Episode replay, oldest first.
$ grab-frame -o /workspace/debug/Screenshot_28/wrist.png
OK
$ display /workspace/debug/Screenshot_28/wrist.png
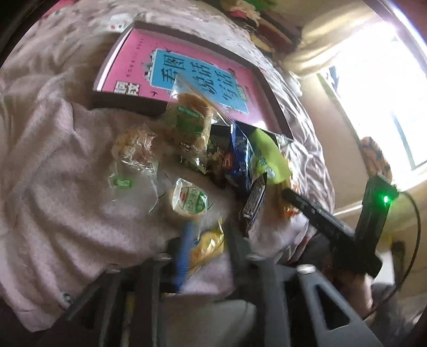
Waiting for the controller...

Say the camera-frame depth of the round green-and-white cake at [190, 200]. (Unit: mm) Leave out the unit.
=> 137
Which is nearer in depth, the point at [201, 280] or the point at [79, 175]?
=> point at [79, 175]
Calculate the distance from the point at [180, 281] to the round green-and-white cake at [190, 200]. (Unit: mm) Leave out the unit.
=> 77
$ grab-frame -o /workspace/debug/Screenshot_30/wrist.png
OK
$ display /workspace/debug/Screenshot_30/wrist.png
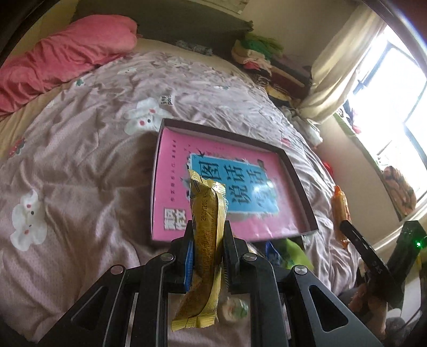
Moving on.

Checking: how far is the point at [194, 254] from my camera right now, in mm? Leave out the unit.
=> 86
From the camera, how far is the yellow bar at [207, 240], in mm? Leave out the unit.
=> 89
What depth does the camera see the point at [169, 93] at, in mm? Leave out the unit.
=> 425
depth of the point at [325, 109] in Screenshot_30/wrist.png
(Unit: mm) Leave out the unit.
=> 1356
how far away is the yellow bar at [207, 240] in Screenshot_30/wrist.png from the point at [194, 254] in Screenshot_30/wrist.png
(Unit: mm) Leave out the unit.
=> 11
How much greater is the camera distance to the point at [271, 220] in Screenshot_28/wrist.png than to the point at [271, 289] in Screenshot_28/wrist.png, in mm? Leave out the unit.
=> 159
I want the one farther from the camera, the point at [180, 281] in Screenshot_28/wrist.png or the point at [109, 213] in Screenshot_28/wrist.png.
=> point at [109, 213] in Screenshot_28/wrist.png
